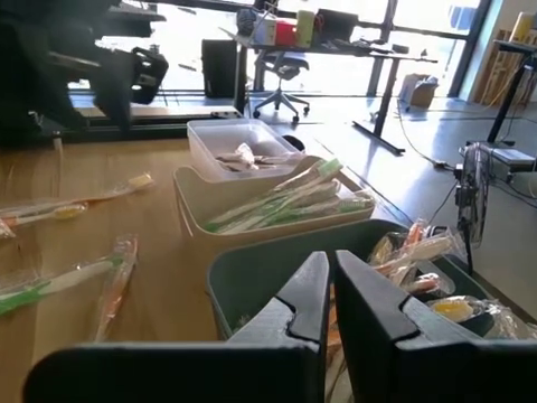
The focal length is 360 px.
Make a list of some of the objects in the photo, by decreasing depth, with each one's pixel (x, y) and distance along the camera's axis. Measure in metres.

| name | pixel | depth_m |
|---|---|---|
| cardboard box | [417, 90] | 4.314 |
| black computer tower | [218, 57] | 3.280 |
| office chair | [286, 65] | 3.145 |
| black fan | [473, 175] | 1.771 |
| clear plastic bin | [208, 139] | 0.576 |
| wrapped toothbrush | [321, 172] | 0.435 |
| beige plastic bin | [199, 200] | 0.417 |
| wrapped toothbrush | [126, 246] | 0.393 |
| dark green plastic bin | [241, 281] | 0.303 |

